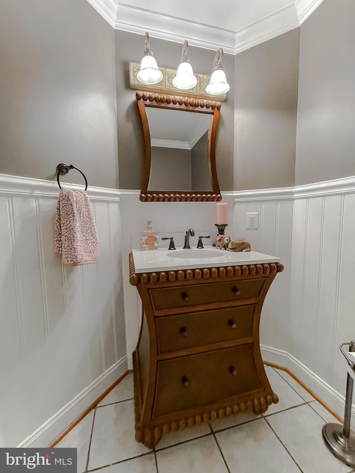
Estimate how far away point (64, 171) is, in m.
0.98
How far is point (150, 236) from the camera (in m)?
1.36
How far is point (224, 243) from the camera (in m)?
1.33
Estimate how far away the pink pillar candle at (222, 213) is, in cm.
141.3
